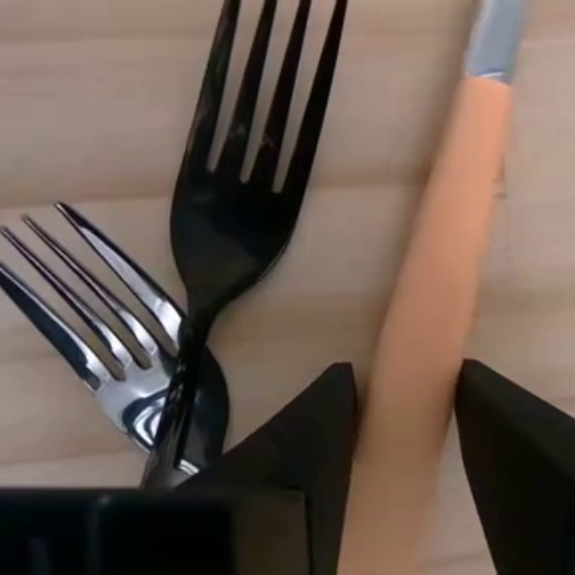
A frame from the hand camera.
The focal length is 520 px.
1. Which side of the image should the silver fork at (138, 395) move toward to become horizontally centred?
right
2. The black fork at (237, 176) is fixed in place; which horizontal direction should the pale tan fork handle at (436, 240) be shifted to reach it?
left
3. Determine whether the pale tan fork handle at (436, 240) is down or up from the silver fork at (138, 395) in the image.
up
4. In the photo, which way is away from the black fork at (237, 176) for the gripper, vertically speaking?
down
